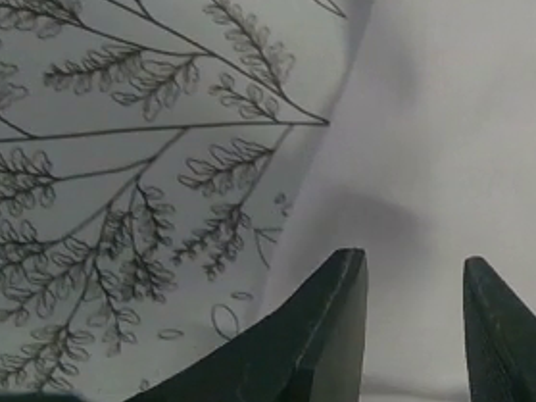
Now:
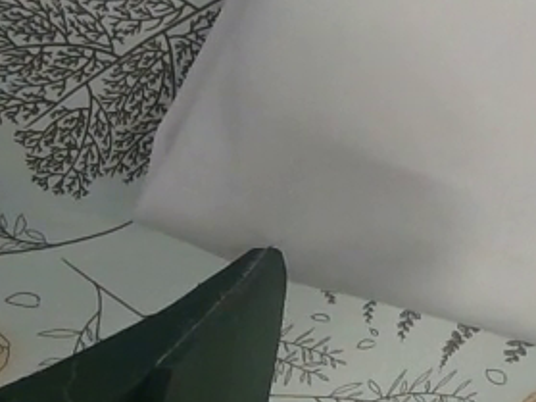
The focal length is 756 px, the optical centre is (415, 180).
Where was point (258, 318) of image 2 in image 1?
on the gripper
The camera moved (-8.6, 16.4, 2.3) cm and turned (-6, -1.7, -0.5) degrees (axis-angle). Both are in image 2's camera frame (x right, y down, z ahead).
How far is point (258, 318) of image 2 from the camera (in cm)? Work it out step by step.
In image 1: it moves with the camera, so can't triangulate
Depth ≈ 13.1 cm
